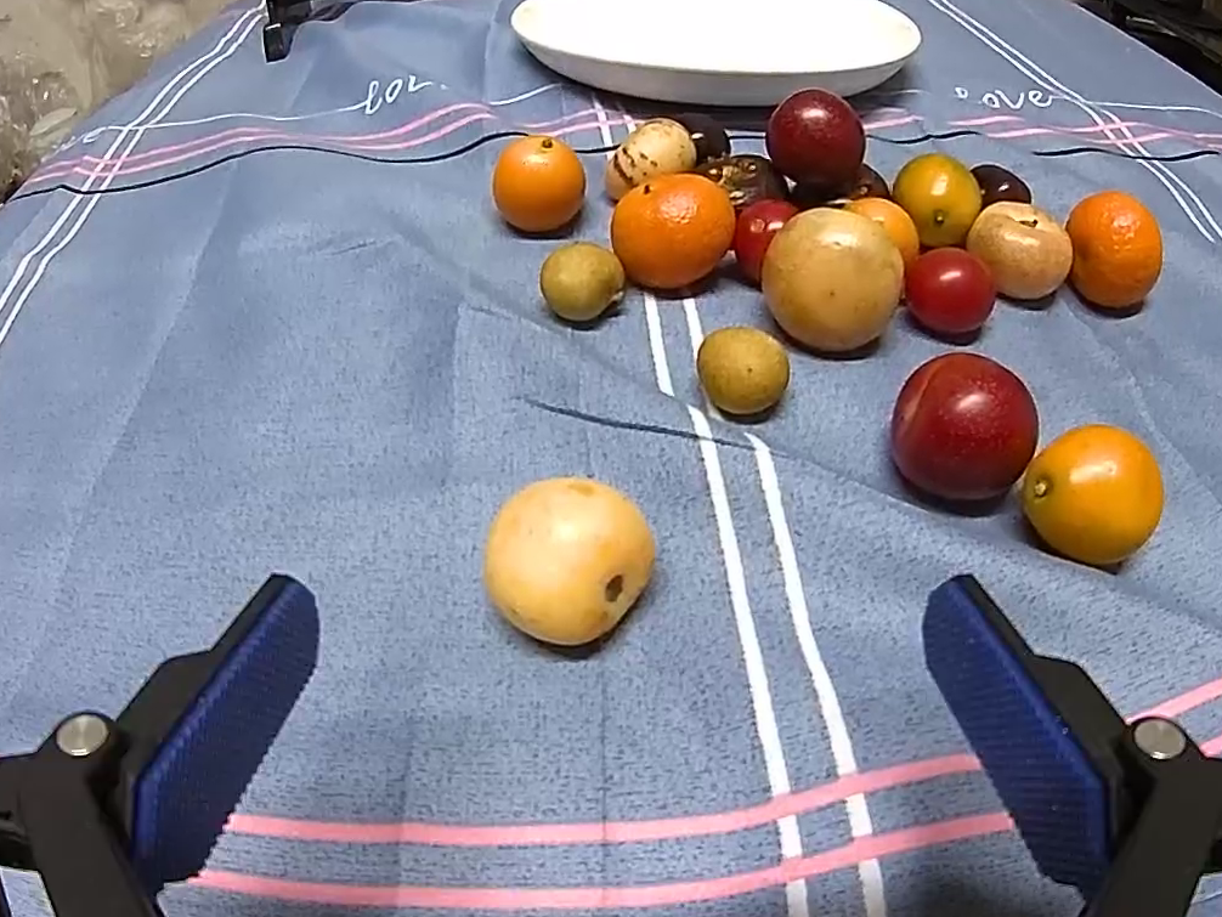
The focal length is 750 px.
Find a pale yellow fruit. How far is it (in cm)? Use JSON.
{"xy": [571, 552], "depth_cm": 15.6}
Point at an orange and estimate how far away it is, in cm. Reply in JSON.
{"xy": [673, 228], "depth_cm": 25.0}
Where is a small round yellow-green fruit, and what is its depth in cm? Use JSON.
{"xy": [740, 366], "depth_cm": 21.4}
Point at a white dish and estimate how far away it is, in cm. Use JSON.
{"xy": [686, 37], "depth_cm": 47.2}
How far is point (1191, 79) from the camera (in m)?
0.474
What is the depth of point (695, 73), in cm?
34.2
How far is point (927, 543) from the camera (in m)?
0.166
